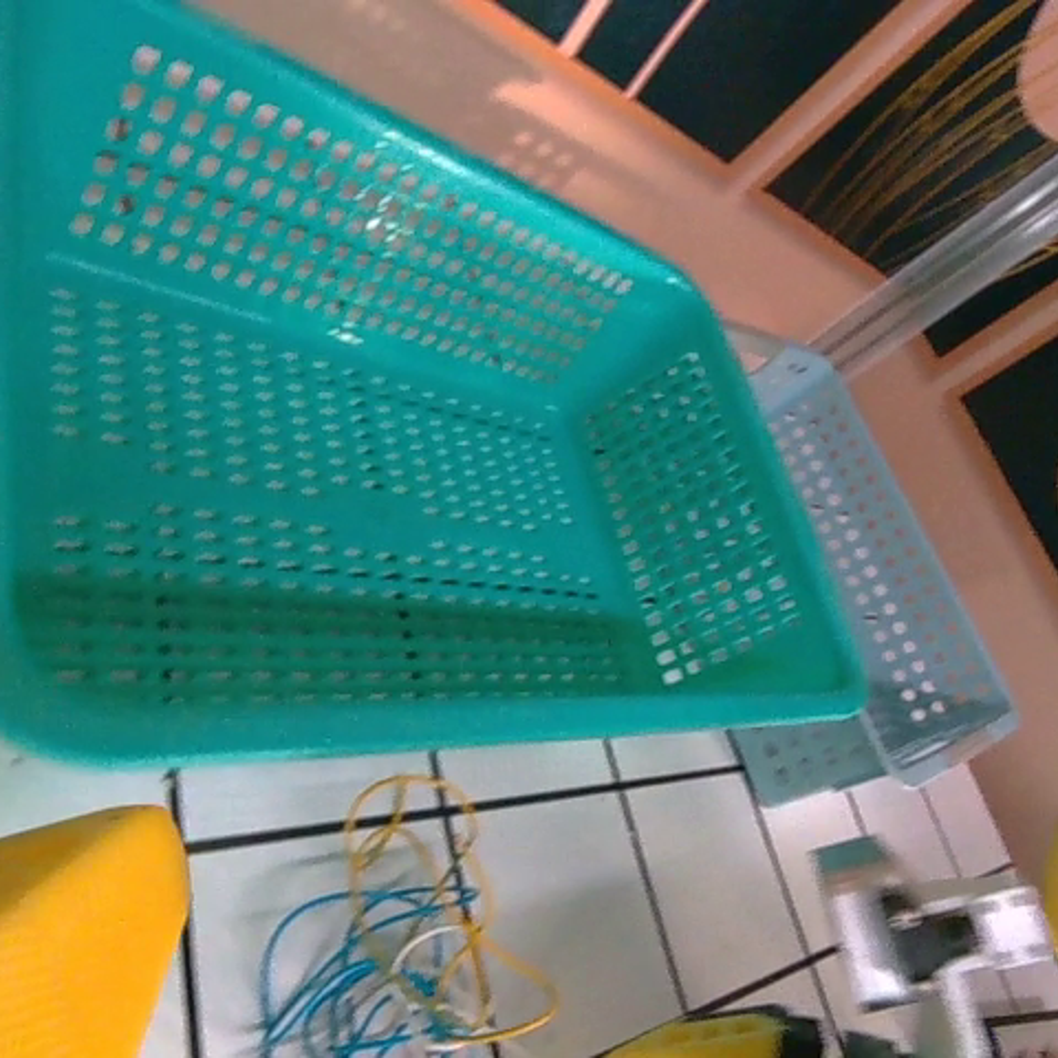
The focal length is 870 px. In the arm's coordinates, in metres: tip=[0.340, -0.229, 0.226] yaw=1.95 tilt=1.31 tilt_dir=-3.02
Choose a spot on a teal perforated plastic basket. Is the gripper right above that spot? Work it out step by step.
Teal perforated plastic basket: at (340, 706)
Spot straight below the gripper: below the image
Offset right in the image ≈ 0.012 m
Offset up in the image ≈ 0.071 m
Image right, in the arm's axes = (cos(yaw), sin(yaw)) = (cos(1.95), sin(1.95)) = (-0.370, 0.929)
Image up, in the arm's axes = (-sin(yaw), cos(yaw)) = (-0.929, -0.370)
Move = offset right × image right + offset up × image up = 0.012 × (-0.370, 0.929) + 0.071 × (-0.929, -0.370) = (-0.070, -0.015) m
New position = tip + move = (0.340, -0.229) + (-0.070, -0.015) = (0.270, -0.244) m
Length of the move = √((-0.070)² + (-0.015)²) = 0.072 m
Lined up (within 0.02 m)? 0.072 ≥ 0.02, so no
